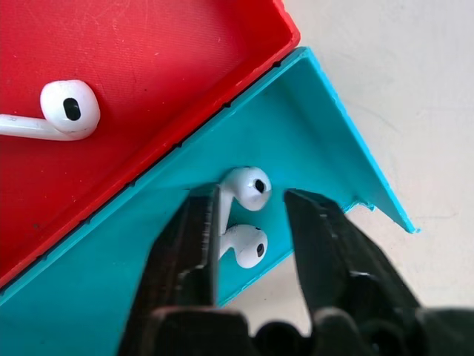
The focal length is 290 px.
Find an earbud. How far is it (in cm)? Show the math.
Pixel: (68, 101)
Endpoints: (49, 83), (49, 139)
Apparent span = 139 − 83 = 56 px
True span ≈ 1.7 cm
Distance from the camera = focal length × true span ÷ apparent span = 290 × 1.7 ÷ 56 = 8.8 cm
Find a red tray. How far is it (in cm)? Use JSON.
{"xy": [164, 62], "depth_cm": 9.4}
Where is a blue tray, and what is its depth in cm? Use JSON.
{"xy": [289, 126], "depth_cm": 10.9}
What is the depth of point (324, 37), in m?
0.103
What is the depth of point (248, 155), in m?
0.110
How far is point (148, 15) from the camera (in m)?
0.090
